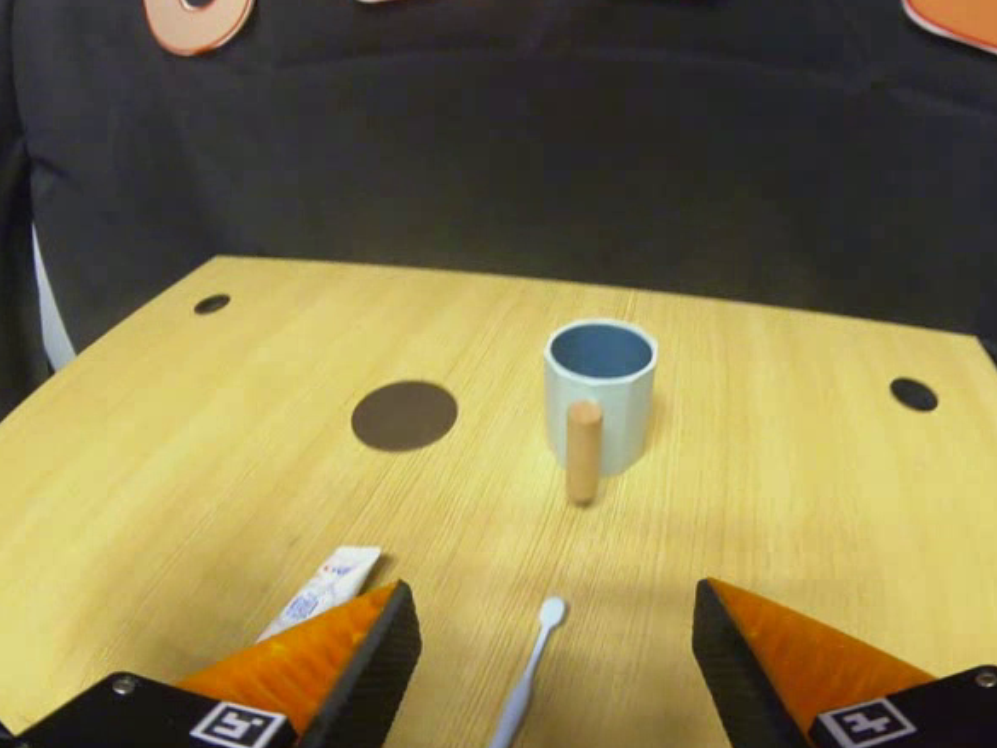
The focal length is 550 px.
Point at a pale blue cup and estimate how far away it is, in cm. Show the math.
Position in the image: (600, 392)
Edge pixels: (547, 388), (650, 402)
Size in the image = sqrt((650 - 547)^2 + (402 - 388)^2) = 104 px
Physical size ≈ 6.7 cm
Distance = focal length * physical size / size in the image = 550 * 6.7 / 104 = 35.4 cm
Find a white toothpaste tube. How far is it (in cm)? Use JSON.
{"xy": [322, 590], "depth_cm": 26.2}
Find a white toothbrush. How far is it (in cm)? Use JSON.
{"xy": [510, 714], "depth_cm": 22.1}
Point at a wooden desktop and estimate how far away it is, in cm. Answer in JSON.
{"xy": [851, 518], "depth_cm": 32.7}
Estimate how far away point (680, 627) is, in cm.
26.7
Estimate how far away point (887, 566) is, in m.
0.288
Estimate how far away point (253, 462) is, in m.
0.378
